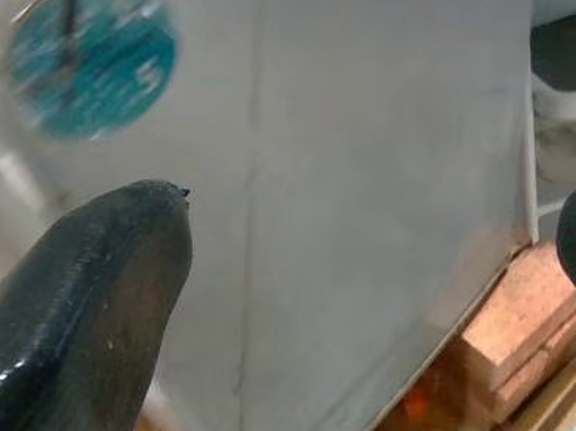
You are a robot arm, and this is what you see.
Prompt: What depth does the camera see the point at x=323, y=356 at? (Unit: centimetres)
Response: 50.9 centimetres.

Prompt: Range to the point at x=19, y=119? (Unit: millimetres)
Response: 254 millimetres.

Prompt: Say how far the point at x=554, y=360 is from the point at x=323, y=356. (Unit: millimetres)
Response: 440 millimetres.

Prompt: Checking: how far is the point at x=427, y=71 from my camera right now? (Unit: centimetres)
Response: 44.9 centimetres.

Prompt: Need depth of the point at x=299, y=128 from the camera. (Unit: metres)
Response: 0.370 metres.

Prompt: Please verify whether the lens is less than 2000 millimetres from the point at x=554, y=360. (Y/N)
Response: Y.

